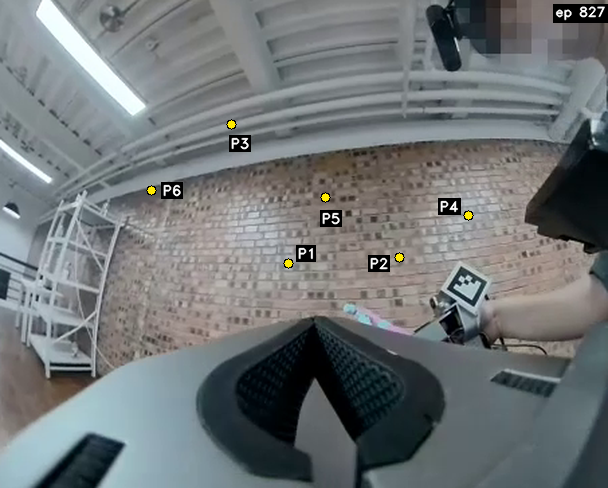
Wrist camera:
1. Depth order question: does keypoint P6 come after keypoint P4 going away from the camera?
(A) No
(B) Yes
B
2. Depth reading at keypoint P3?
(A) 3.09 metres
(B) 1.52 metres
B
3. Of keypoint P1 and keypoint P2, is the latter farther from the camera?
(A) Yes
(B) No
B
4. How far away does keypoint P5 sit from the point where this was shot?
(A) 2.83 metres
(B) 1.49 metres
B
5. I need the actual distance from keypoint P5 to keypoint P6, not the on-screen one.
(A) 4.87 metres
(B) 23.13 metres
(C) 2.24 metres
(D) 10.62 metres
C
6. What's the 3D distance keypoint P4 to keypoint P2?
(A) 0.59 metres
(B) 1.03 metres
A
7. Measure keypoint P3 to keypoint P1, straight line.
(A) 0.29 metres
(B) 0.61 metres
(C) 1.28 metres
C
